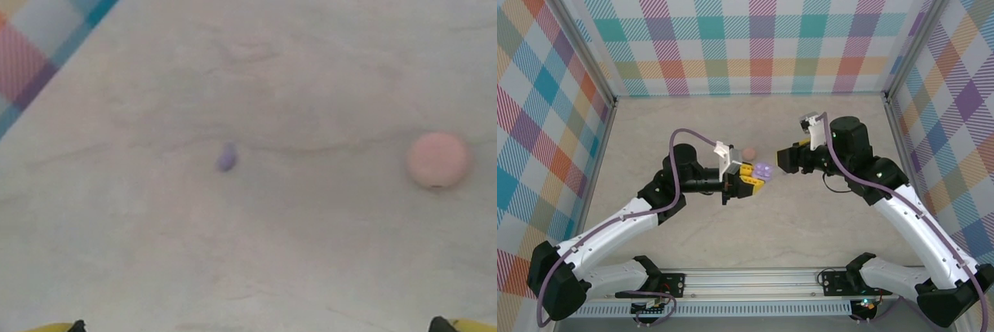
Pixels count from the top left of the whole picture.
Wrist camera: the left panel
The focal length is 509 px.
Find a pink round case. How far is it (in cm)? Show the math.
Location: (438, 159)
Endpoints: (406, 160), (470, 160)
Size in pixels = 470 - 406 = 64 px
True size ~ 5.1 cm
Distance = focal length * true size / size in pixels = 509 * 5.1 / 64 = 40.6 cm
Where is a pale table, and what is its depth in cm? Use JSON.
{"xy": [384, 0], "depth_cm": 55.7}
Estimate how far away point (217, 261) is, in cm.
47.1
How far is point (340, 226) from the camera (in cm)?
44.2
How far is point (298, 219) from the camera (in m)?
0.461
